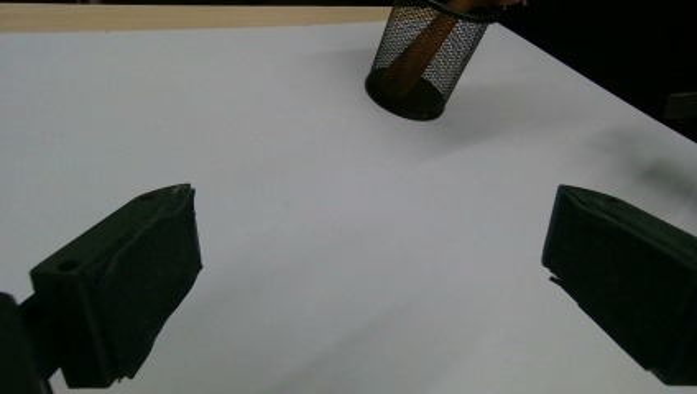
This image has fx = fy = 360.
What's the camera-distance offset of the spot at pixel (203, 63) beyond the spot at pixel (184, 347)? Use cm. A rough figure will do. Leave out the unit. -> 15
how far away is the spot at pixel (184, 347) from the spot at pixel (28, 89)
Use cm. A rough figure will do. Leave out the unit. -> 21
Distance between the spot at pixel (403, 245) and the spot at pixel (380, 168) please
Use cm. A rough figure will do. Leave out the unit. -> 7
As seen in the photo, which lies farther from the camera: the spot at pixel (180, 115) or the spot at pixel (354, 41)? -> spot at pixel (354, 41)
